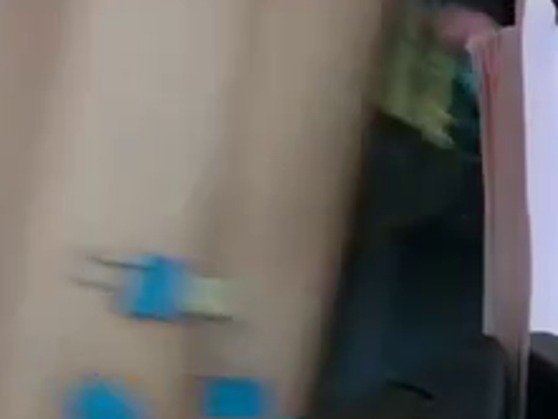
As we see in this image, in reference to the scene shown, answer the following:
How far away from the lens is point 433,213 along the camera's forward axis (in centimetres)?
25.1

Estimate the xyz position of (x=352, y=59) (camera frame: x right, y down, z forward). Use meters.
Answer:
(0.024, -0.048, 0.261)

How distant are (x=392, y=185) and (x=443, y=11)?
0.226ft

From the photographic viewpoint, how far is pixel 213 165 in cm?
23.0

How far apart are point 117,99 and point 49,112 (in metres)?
0.017

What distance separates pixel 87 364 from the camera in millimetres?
203

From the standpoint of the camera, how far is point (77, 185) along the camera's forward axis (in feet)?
0.694

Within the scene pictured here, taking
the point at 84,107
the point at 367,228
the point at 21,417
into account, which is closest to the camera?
the point at 21,417

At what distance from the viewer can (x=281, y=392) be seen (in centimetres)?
22.3

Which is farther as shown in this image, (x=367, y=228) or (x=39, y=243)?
(x=367, y=228)

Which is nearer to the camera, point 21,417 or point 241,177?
point 21,417

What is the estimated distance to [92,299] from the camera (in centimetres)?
20.7

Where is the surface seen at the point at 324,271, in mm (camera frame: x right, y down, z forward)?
(14, 18, 238)

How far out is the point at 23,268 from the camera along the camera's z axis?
0.202 m

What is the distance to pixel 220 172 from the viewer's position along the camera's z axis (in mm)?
230

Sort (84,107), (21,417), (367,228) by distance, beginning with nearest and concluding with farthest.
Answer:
(21,417) → (84,107) → (367,228)

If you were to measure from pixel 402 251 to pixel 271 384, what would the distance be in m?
0.056

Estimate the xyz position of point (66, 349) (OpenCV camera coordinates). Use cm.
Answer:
(-4.8, 3.3, 20.1)

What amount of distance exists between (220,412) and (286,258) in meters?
0.046

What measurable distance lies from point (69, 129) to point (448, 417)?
0.168m

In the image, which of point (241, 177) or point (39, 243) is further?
point (241, 177)

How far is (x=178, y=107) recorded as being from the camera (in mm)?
229

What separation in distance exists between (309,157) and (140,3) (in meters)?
0.063
